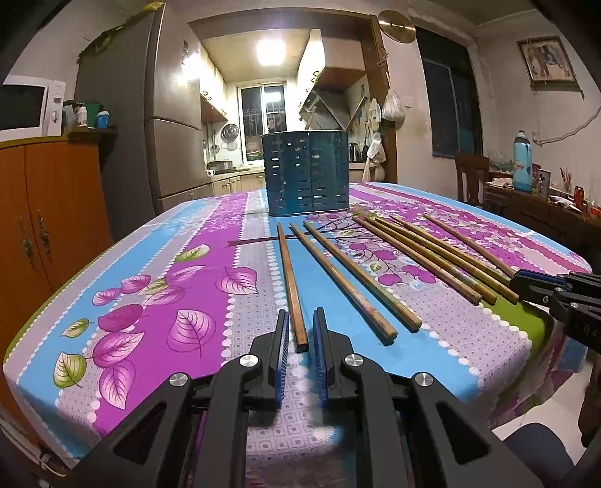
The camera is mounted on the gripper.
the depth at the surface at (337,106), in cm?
That's 206.7cm.
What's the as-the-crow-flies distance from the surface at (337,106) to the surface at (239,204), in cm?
I'd say 218.9cm.
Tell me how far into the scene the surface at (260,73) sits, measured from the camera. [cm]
Estimated at 262.4cm.
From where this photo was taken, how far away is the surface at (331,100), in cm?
The camera is 203.7cm from the surface at (331,100).
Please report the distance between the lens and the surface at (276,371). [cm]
7.4cm, roughly.
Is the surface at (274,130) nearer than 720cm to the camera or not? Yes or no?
Yes.
